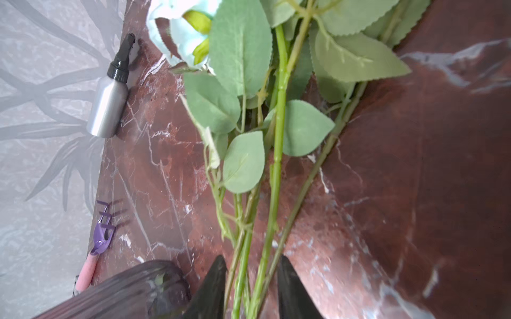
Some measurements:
gap fingertips the silver spray bottle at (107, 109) (cm):
39.6
range to the purple hand fork at (103, 229) (cm):
37.1
the purple hand fork at (103, 229) offset from gripper (L/R) (cm; use signs: + is right):
-29.6
